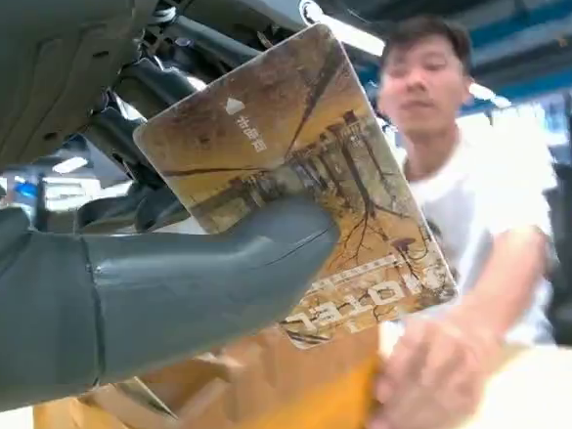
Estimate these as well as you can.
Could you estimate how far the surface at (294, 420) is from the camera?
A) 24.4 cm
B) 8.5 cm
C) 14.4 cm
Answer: A
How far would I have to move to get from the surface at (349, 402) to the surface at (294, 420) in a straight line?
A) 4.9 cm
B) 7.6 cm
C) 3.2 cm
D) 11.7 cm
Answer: A
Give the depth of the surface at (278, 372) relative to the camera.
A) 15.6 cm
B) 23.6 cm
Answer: B
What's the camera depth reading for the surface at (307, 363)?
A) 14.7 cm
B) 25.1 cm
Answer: B
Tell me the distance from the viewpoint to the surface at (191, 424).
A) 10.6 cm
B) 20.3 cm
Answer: B
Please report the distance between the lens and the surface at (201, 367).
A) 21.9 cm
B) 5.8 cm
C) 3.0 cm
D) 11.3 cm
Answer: A
